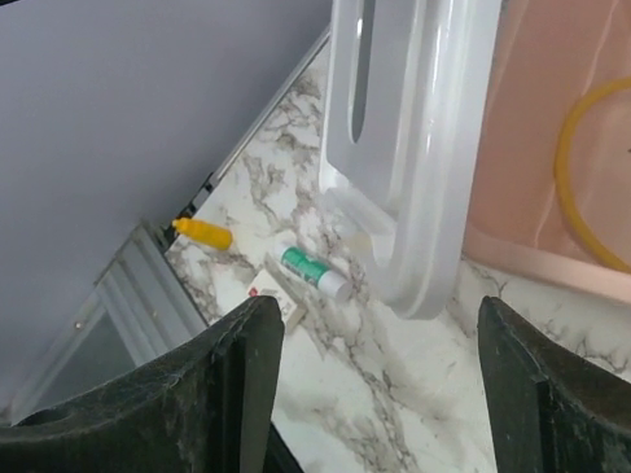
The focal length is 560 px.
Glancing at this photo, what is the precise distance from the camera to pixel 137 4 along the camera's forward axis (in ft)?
1.63

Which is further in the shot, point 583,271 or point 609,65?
point 609,65

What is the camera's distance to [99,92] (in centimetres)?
52.7

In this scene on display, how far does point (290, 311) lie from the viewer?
1.551ft

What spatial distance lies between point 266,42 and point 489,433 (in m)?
0.42

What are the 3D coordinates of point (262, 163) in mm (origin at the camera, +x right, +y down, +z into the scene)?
(-50, -71, 561)

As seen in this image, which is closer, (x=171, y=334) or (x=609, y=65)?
(x=609, y=65)

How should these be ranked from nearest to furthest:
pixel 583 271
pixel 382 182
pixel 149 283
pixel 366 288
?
1. pixel 583 271
2. pixel 382 182
3. pixel 366 288
4. pixel 149 283

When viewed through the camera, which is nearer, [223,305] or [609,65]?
[609,65]

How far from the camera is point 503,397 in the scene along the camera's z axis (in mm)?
106

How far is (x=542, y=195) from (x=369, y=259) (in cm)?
14.1

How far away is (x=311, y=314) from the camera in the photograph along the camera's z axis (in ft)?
1.56

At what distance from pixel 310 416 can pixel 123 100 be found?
1.084 ft

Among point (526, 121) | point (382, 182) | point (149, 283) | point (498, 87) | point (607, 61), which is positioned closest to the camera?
point (382, 182)

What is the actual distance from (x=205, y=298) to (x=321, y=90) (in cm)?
22.8

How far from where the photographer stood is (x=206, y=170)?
0.64m

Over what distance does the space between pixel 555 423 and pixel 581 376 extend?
1.7 centimetres

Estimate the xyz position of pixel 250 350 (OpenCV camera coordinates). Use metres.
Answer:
(-0.013, 0.024, 0.120)

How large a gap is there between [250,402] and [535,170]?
0.852 ft

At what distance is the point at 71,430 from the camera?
68 millimetres

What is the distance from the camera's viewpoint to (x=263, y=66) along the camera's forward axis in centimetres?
59.5

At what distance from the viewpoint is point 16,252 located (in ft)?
1.92

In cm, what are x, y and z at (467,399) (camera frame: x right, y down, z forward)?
(10.5, 11.3, 37.7)
